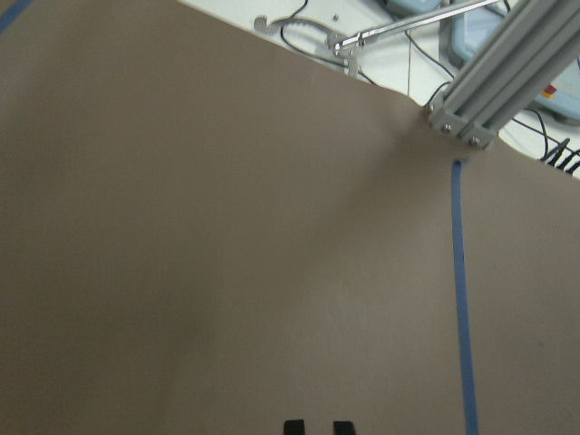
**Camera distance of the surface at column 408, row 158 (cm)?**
39.5 centimeters.

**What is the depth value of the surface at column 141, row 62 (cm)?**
34.5 centimeters.

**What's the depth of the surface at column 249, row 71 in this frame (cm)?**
38.2 centimeters.

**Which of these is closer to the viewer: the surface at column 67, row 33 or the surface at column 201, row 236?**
The surface at column 201, row 236.

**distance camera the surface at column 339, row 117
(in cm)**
39.2 centimeters.

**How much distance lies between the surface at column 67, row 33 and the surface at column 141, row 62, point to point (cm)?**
6.0 centimeters.

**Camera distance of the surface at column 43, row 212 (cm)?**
25.8 centimeters.

